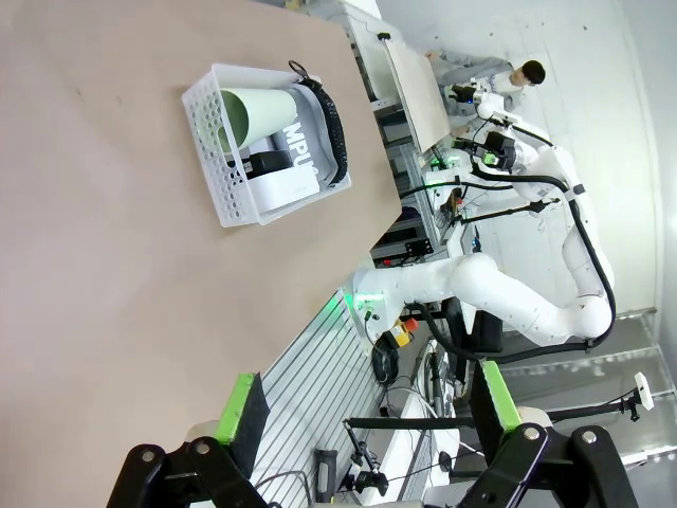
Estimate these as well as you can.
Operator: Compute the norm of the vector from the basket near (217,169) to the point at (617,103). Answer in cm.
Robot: roughly 324.6 cm
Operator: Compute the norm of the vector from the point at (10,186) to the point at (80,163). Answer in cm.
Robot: roughly 8.6 cm
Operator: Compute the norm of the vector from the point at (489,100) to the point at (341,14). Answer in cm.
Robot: roughly 89.4 cm
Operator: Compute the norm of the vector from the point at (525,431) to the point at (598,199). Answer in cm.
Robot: roughly 342.6 cm
